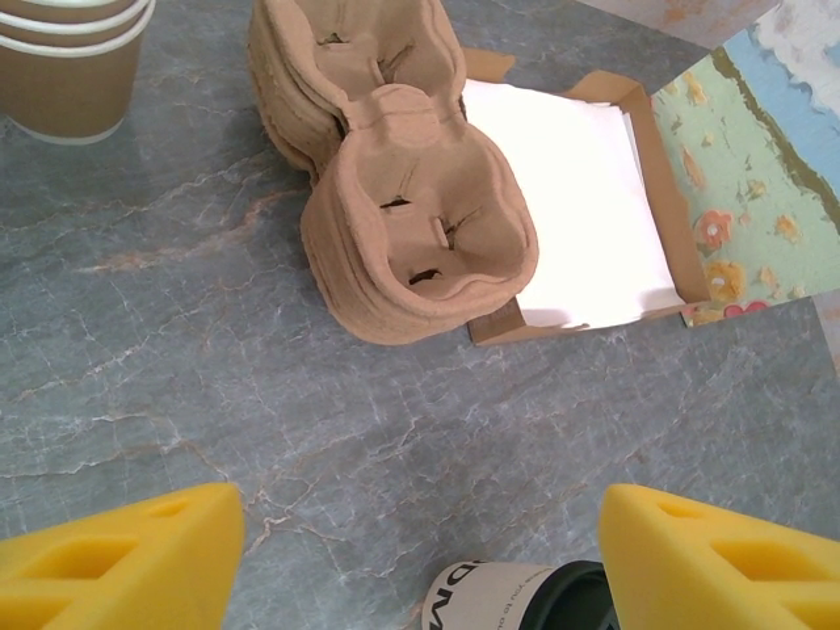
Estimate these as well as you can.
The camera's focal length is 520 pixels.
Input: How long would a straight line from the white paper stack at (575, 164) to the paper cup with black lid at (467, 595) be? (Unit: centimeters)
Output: approx 33.3 cm
